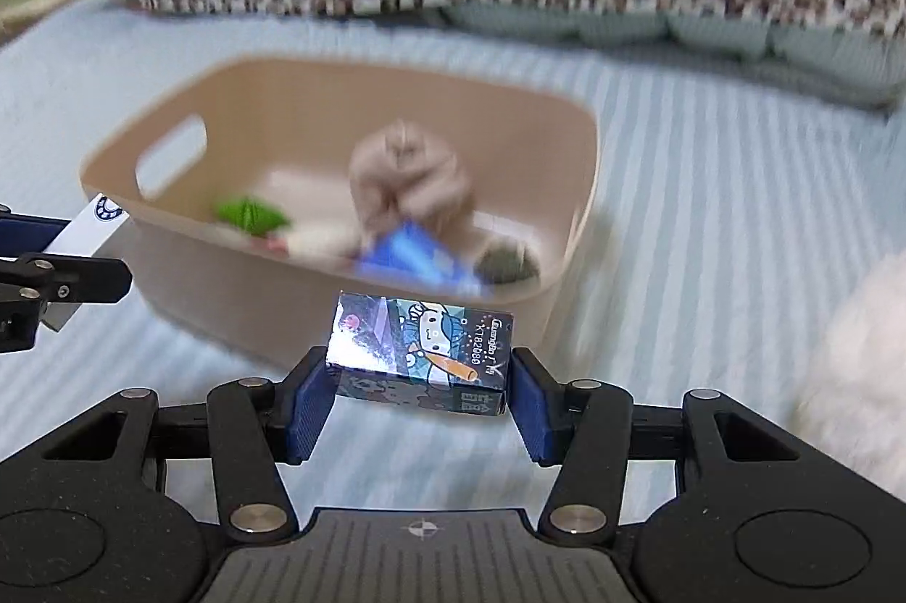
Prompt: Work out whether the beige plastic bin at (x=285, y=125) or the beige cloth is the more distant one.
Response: The beige plastic bin.

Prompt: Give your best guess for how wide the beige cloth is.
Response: ~3.0 inches.

